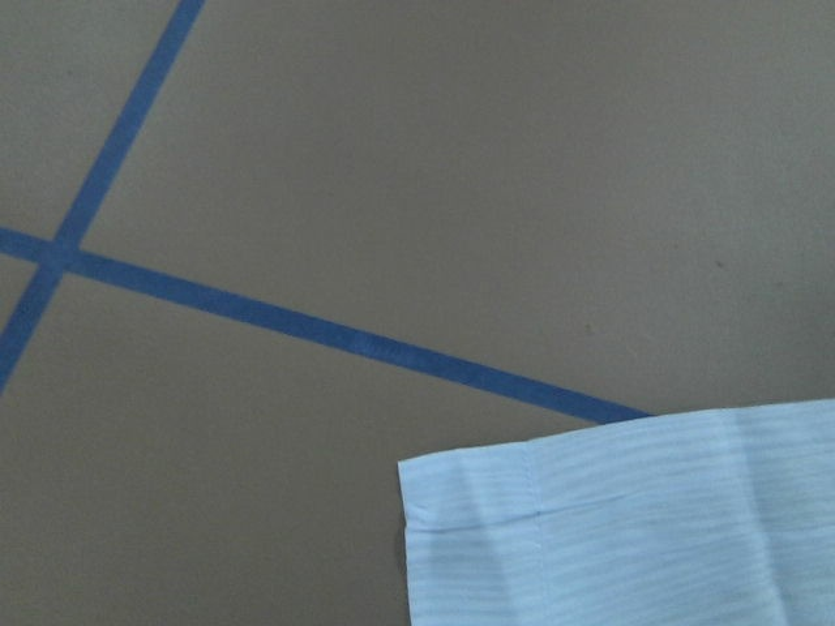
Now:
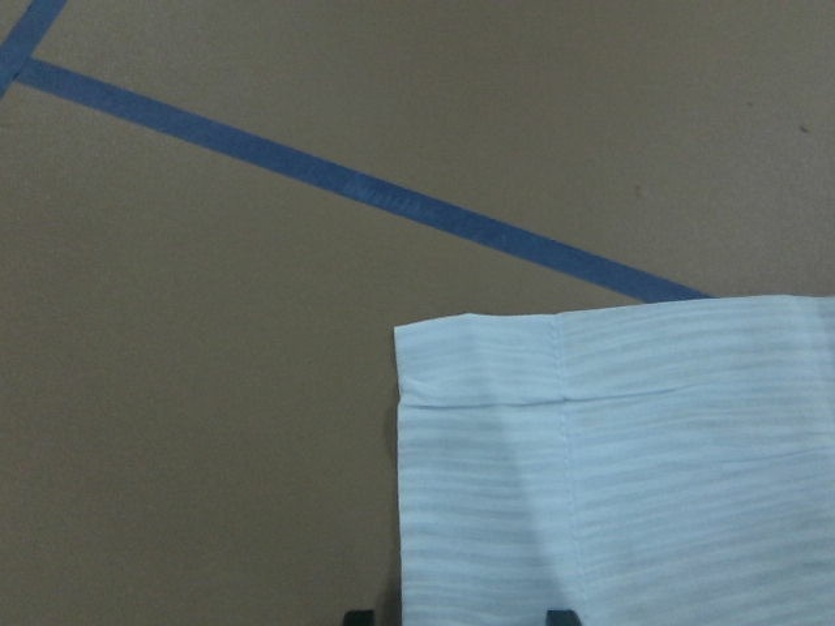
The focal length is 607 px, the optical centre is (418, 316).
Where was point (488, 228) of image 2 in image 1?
[469, 371]
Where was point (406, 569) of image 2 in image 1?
out of view
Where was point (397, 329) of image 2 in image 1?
[400, 464]
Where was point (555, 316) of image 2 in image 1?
[526, 443]
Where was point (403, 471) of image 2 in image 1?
[412, 583]
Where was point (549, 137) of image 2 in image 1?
[514, 286]
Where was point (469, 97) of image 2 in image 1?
[446, 255]
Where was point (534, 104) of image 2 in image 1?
[500, 258]
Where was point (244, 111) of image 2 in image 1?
[262, 283]
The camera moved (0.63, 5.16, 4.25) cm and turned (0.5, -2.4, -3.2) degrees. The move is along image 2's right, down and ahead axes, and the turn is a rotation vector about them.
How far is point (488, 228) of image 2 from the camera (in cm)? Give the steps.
Match in image 1: (469, 371)
Lens distortion: small
Corrected for the turn = (469, 371) rotated by (-0.5, 2.4, 3.2) degrees = (491, 380)
Shift in y = 380 - 228 = 152 px
Pixels from centre = 380 - 316 = 64 px
Depth = (focal length * move down - pixels from centre * move ahead) / shift = (607 * 5.16 - 64 * 4.25) / 152 = (3132.12 - 272) / 152 = 2860.12 / 152 = 18.8 cm
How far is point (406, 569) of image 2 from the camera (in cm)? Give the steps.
Match in image 1: out of view, so can't triangulate
Depth by eye: about 15.7 cm
